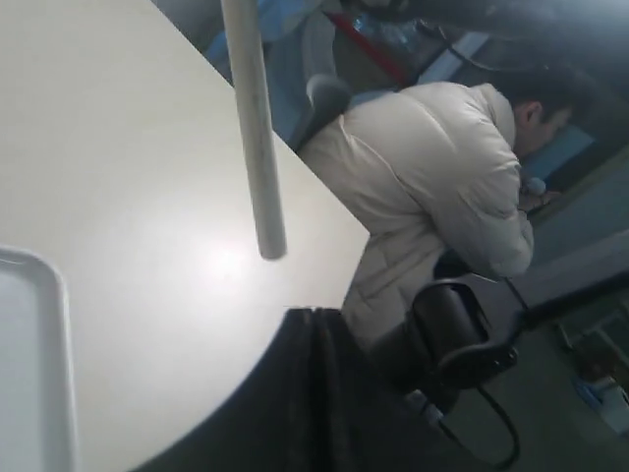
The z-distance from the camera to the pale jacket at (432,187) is 1052 mm.
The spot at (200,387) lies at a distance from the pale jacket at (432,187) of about 761 mm.
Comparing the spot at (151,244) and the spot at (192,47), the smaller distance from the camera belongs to the spot at (151,244).
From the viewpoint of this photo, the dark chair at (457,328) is 474 mm away.
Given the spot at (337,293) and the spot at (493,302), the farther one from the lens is the spot at (337,293).
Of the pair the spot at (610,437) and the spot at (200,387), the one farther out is the spot at (610,437).
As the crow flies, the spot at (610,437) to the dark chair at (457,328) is 3859 mm.
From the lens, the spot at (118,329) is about 391 mm away.
